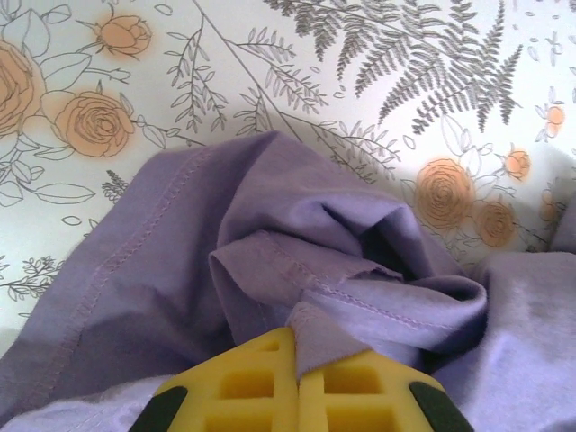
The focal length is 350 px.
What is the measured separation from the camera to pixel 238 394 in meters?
0.073

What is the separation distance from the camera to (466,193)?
19.9 centimetres

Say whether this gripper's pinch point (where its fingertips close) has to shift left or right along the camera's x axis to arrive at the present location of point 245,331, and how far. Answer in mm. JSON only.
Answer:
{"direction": "left", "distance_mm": 19}

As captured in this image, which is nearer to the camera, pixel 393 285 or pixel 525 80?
pixel 393 285

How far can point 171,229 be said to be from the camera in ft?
0.487

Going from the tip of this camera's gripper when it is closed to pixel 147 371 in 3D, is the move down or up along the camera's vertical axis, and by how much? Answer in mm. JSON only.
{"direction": "down", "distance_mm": 30}

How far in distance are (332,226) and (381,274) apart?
2.6cm

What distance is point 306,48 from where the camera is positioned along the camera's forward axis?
6.64 inches

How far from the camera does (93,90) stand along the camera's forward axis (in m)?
0.142

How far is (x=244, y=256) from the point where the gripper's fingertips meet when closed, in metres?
0.044

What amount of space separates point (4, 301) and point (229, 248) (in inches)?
3.54

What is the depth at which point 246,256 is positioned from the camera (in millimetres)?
129

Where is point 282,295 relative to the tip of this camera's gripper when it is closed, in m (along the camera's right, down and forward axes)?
(-0.005, -0.008, 0.025)

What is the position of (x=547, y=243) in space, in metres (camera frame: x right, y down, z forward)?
(0.162, 0.017, 0.219)

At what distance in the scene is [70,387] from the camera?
13.9 centimetres

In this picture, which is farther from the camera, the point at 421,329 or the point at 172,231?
the point at 172,231

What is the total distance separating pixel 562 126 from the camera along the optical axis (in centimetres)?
22.0

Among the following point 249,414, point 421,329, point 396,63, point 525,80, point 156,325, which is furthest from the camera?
point 525,80

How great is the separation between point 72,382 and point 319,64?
17.7 cm

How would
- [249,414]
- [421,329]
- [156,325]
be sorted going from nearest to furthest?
[249,414] < [421,329] < [156,325]

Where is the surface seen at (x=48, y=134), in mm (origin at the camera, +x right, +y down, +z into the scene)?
(-96, -33, 138)

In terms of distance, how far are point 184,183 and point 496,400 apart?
0.145 metres

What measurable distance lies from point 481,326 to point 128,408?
0.455 ft

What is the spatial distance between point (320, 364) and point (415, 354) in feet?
0.253

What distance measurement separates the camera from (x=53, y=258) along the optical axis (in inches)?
5.47

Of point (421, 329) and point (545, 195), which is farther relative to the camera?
point (545, 195)

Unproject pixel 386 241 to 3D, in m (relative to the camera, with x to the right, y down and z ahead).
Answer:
(0.042, 0.011, 0.156)
